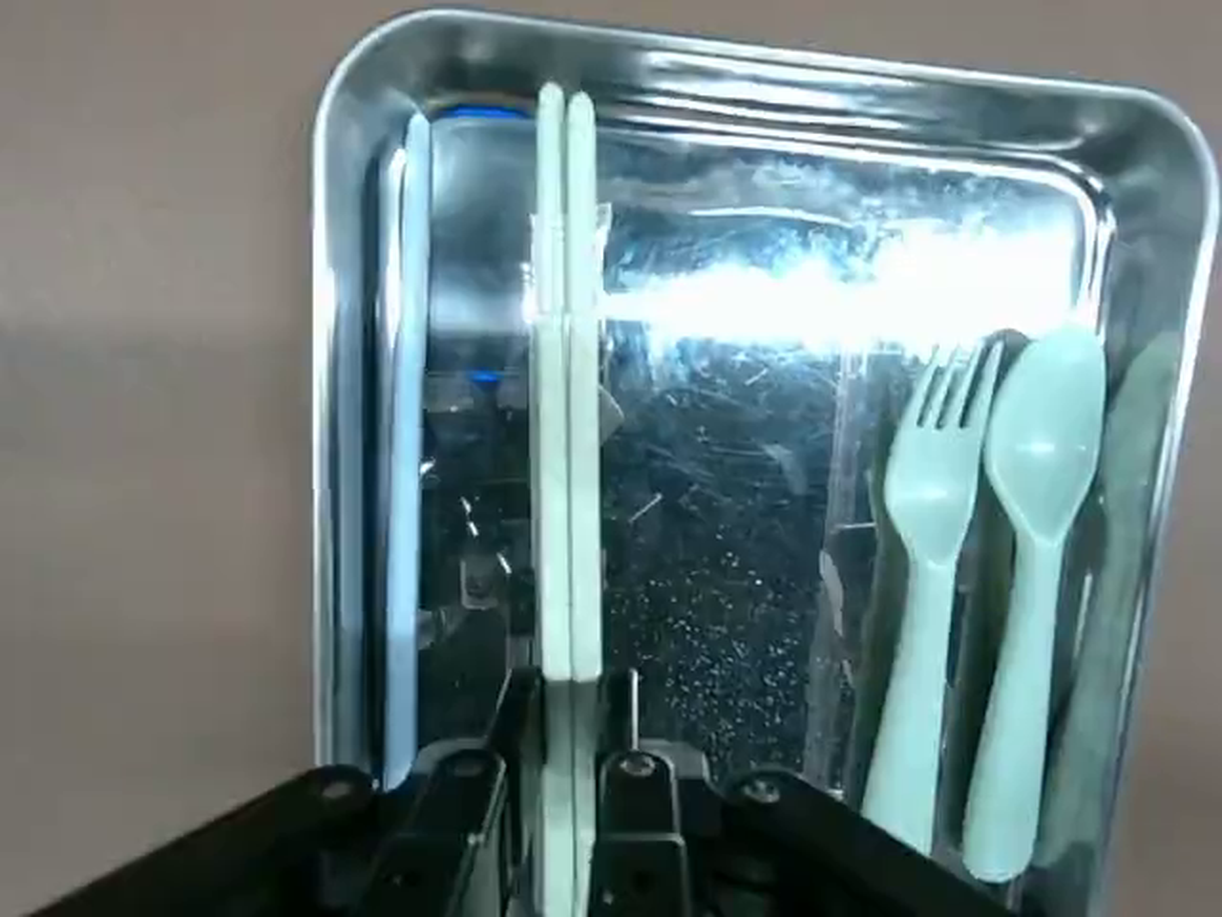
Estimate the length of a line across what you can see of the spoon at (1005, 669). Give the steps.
Physical span ≈ 15.2 cm
Opposite edges: (972, 873), (1061, 330)
Span in the image = √((1061 - 972)² + (873 - 330)²) = 550 px
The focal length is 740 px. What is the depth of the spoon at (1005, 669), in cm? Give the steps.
Distance from the camera = focal length · physical span / span in the image = 740 · 15.2 / 550 = 20.5 cm
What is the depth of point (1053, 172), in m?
0.188
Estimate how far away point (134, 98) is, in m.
0.161
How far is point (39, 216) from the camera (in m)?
0.162
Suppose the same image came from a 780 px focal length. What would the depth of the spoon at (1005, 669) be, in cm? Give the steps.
Distance from the camera = focal length · physical span / span in the image = 780 · 15.2 / 550 = 21.6 cm
